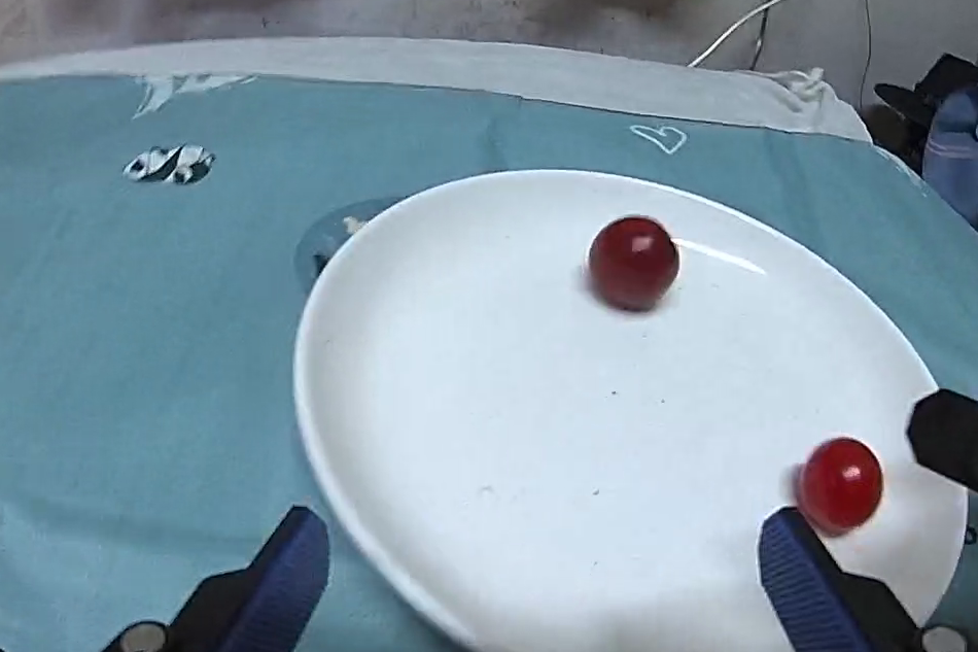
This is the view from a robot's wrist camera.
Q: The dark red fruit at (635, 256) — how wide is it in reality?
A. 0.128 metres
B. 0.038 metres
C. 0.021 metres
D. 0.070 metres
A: B
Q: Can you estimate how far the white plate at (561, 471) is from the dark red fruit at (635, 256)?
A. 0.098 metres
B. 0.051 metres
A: A
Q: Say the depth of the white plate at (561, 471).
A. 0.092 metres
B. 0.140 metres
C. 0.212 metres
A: C
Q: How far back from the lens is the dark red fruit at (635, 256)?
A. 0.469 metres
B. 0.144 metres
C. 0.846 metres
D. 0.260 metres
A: D
